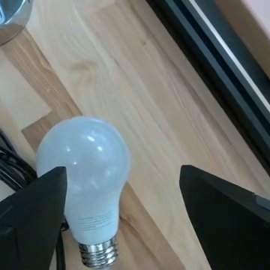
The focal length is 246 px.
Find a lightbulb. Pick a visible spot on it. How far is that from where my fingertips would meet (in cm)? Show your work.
Where the fingertips would meet: at (130, 175), depth: about 10.9 cm
Lightbulb: at (82, 187), depth: about 13.4 cm
Forward = object depth - fingertip depth = 13.4 - 10.9 = 2.5 cm
Right of the fingertips: about -2.3 cm
Down from the fingertips: about 1.1 cm
Distance = sqrt(forward^2 + right^2 + down^2) = sqrt(2.5^2 + (-2.3)^2 + 1.1^2) = 3.6 cm
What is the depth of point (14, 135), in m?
0.179
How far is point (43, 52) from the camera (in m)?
0.193
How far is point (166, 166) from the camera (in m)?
0.191
